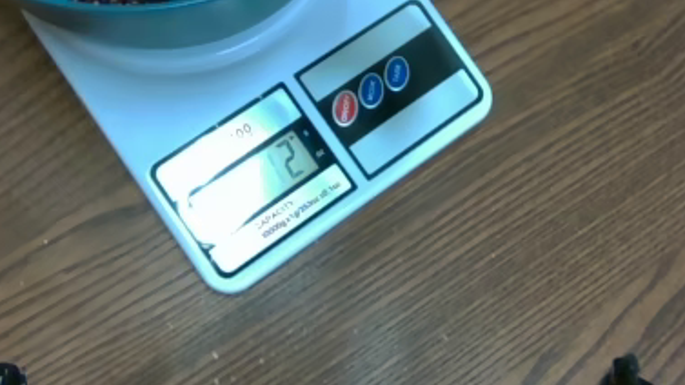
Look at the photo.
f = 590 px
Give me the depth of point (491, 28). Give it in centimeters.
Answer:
29.3 cm
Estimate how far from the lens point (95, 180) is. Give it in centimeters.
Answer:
25.5 cm
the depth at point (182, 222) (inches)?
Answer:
9.3 in
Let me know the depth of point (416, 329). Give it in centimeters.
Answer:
25.6 cm
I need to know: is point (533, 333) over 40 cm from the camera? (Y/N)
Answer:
N
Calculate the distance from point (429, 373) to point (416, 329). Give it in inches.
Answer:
0.7 in
